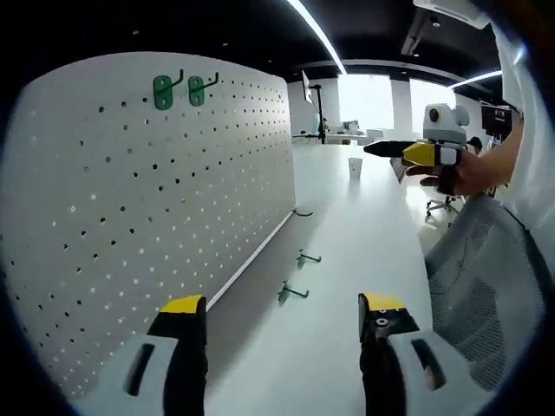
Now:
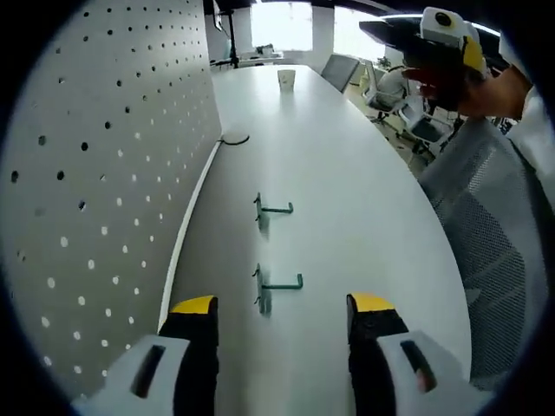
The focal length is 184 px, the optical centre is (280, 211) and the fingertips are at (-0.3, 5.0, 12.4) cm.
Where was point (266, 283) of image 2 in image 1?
[286, 287]
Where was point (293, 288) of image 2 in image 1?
[301, 295]
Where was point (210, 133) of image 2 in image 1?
[283, 195]
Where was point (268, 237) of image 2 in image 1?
[300, 270]
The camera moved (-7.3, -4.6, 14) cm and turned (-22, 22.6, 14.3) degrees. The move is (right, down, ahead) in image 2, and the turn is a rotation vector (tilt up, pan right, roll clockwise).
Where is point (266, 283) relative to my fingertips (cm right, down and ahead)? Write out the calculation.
Match in image 1: (286, 287)
Lens distortion: small
Corrected for the turn = (286, 287) rotated by (22, -22.6, -14.3) degrees = (223, 220)
Disparity in y = 220 - 283 = -63 px
Pixels from centre = 220 - 211 = 9 px
Depth = (focal length × move down - pixels from centre × move ahead) / disparity = (184 × (-4.6) - 9 × 14) / (-63) = (-846.4 - 126) / (-63) = -972.4 / (-63) = 15.4 cm
Right of the camera ≈ -1.3 cm
Down from the camera ≈ 6.4 cm
From the fingertips = (right, down, depth) - fingertips = (-1.3, 6.4, 15.4) - (-0.3, 5.0, 12.4) = (-1.0, 1.4, 3.0) cm
Between the fingers? no
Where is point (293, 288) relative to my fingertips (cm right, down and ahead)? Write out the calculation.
Match in image 1: (301, 295)
Lens distortion: small
Corrected for the turn = (301, 295) rotated by (22, -22.6, -14.3) degrees = (239, 222)
Disparity in y = 222 - 288 = -66 px
Pixels from centre = 222 - 211 = 11 px
Depth = (focal length × move down - pixels from centre × move ahead) / disparity = (184 × (-4.6) - 11 × 14) / (-66) = (-846.4 - 154) / (-66) = -1000.4 / (-66) = 15.2 cm
Right of the camera ≈ 1.2 cm
Down from the camera ≈ 6.7 cm
From the fingertips = (right, down, depth) - fingertips = (1.2, 6.7, 15.2) - (-0.3, 5.0, 12.4) = (1.5, 1.7, 2.8) cm
Between the fingers? no
